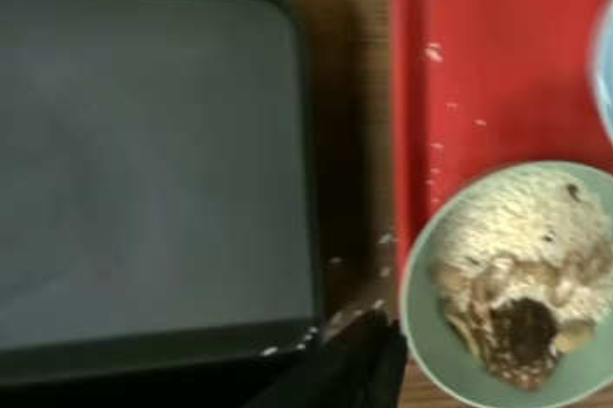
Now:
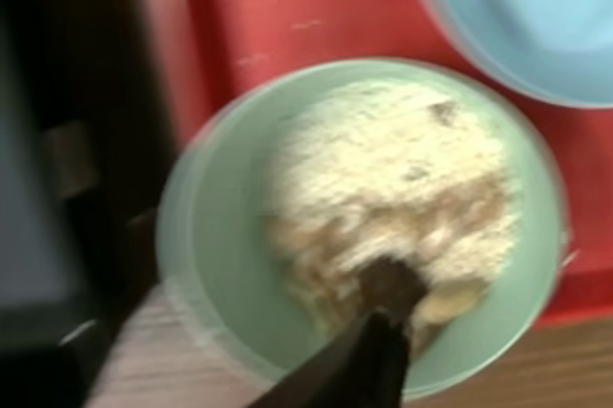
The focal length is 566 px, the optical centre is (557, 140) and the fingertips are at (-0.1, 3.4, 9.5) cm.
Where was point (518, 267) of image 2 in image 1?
out of view
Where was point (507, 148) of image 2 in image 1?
out of view
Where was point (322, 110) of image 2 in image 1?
[488, 185]
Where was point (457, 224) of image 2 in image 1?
[580, 276]
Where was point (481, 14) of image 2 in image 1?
out of view
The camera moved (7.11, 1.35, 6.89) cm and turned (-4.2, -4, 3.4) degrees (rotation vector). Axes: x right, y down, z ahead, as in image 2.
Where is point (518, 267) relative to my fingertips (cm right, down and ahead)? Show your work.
Same point in image 1: out of view, so can't triangulate
Estimated depth ≈ 20.9 cm
Right of the camera = (x - centre x) · depth / focal length = (518 - 557) · 20.9 / 566 = -1.4 cm
Down from the camera = (y - centre y) · depth / focal length = (267 - 140) · 20.9 / 566 = 4.7 cm
From the fingertips = (right, down, depth) - fingertips = (-1.4, 4.7, 20.9) - (-0.1, 3.4, 9.5) = (-1.3, 1.3, 11.4) cm
Between the fingers? no
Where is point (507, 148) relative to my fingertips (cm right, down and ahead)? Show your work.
Same point in image 1: out of view, so can't triangulate
Estimated depth ≈ 20.7 cm
Right of the camera = (x - centre x) · depth / focal length = (507 - 557) · 20.7 / 566 = -1.8 cm
Down from the camera = (y - centre y) · depth / focal length = (148 - 140) · 20.7 / 566 = 0.3 cm
From the fingertips = (right, down, depth) - fingertips = (-1.8, 0.3, 20.7) - (-0.1, 3.4, 9.5) = (-1.7, -3.1, 11.2) cm
Between the fingers? no
